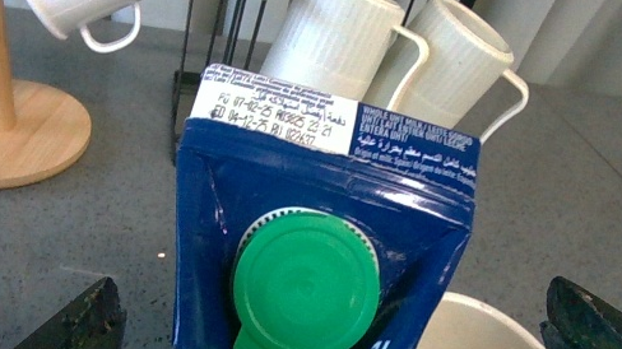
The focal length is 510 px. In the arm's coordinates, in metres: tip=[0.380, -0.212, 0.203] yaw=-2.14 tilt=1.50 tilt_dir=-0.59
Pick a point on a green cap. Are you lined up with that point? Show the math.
Green cap: pixel (306, 275)
Spot straight below the gripper: (320, 292)
Gap right in the picture: about -0.002 m
Gap up in the picture: about 0.003 m
Picture right, in the arm's axes = (cos(yaw), sin(yaw)) = (cos(-2.14), sin(-2.14)) = (-0.539, -0.842)
Picture up, in the arm's axes = (-sin(yaw), cos(yaw)) = (0.842, -0.539)
Move = gap right * picture right + gap up * picture up = -0.002 * (-0.539, -0.842) + 0.003 * (0.842, -0.539) = (0.004, 0.000) m
New position = tip + move = (0.380, -0.212) + (0.004, 0.000) = (0.384, -0.212) m
Length of the move = sqrt(0.004^2 + 0.000^2) = 0.004 m
Lined up (within 0.02 m)? 0.004 < 0.02, so yes
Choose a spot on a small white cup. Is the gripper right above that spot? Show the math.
Small white cup: pixel (339, 27)
Spot straight below the gripper: (320, 292)
Gap right in the picture: about 0.038 m
Gap up in the picture: about 0.259 m
Picture right, in the arm's axes = (cos(yaw), sin(yaw)) = (cos(-2.14), sin(-2.14)) = (-0.539, -0.842)
Picture up, in the arm's axes = (-sin(yaw), cos(yaw)) = (0.842, -0.539)
Move = gap right * picture right + gap up * picture up = 0.038 * (-0.539, -0.842) + 0.259 * (0.842, -0.539) = (0.198, -0.172) m
New position = tip + move = (0.380, -0.212) + (0.198, -0.172) = (0.578, -0.384) m
Length of the move = sqrt(0.198^2 + (-0.172)^2) = 0.262 m
Lined up (within 0.02 m)? 0.262 >= 0.02, so no
